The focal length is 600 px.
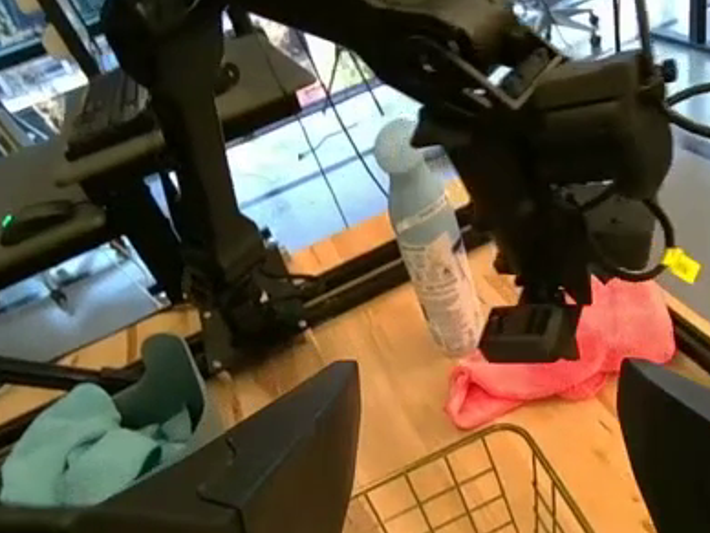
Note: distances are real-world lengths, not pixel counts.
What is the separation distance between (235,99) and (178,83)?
0.648 metres

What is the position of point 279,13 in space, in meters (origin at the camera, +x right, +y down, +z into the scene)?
(-0.047, -0.162, 0.394)

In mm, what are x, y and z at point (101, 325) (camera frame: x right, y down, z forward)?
(-1055, 250, 2665)

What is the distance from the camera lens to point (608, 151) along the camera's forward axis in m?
0.300

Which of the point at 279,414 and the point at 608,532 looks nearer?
the point at 279,414

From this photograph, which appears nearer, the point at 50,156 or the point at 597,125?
the point at 597,125

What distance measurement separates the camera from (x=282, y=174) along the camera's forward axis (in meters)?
3.154

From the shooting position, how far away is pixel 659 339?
1.682 ft

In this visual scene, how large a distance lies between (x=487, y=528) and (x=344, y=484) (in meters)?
0.420

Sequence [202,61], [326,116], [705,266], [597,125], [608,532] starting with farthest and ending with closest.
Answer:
1. [326,116]
2. [705,266]
3. [202,61]
4. [608,532]
5. [597,125]

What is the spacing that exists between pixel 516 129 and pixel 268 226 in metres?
2.490

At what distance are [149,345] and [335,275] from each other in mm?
254

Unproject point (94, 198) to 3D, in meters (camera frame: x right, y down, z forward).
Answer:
(-0.436, -0.114, 1.079)

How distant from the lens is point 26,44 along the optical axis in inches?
124.55

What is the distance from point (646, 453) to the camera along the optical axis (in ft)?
0.287

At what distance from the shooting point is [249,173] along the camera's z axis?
10.787ft

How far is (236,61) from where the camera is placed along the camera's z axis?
4.095 ft

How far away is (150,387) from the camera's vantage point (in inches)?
24.92

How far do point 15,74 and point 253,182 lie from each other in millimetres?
1227

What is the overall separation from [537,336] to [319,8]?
9.58 inches

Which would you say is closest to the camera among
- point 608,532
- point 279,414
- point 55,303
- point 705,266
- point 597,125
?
point 279,414

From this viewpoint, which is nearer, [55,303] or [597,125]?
[597,125]

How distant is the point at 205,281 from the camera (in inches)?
27.02
